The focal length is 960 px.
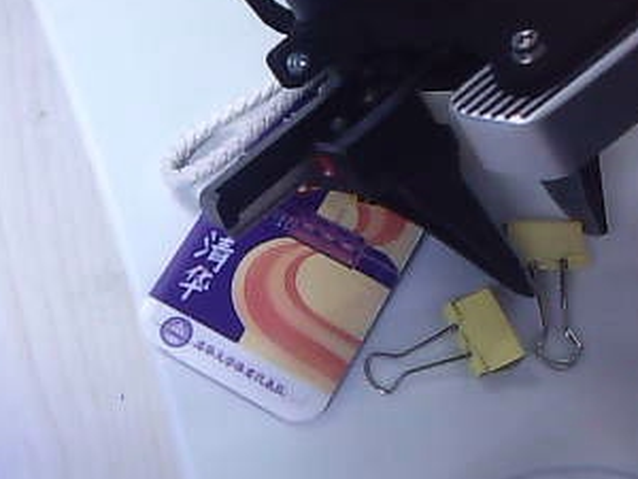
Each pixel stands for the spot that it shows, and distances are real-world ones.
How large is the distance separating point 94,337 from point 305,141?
0.459 ft

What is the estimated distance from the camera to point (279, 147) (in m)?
0.282

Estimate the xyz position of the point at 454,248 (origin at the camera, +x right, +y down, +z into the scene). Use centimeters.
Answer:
(4.2, 0.3, 31.1)

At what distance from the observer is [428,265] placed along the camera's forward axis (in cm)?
33.8

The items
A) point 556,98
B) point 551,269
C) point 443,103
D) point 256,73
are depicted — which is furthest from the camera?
point 256,73

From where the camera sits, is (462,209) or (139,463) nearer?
(462,209)

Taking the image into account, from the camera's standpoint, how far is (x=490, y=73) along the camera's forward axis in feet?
0.727

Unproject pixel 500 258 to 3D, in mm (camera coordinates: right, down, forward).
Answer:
(57, 6, 315)

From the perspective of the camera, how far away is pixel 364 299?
32.3cm

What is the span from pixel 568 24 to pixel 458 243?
107 millimetres

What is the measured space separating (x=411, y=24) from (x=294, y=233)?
0.345 ft

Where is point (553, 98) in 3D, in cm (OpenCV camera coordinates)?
(4.8, -2.9, 20.6)

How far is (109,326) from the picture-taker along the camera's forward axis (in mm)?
375

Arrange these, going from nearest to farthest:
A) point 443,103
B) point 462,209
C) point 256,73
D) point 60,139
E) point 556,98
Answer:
point 556,98 → point 443,103 → point 462,209 → point 256,73 → point 60,139

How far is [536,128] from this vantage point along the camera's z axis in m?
0.208

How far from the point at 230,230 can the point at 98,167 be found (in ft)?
0.261

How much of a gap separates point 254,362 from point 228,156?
0.258ft

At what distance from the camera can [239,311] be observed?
0.317 meters

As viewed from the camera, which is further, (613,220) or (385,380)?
(613,220)

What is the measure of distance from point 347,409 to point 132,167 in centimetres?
11.5

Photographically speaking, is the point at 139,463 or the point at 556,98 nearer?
the point at 556,98

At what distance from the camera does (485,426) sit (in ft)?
1.034

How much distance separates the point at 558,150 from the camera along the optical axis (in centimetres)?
21.2
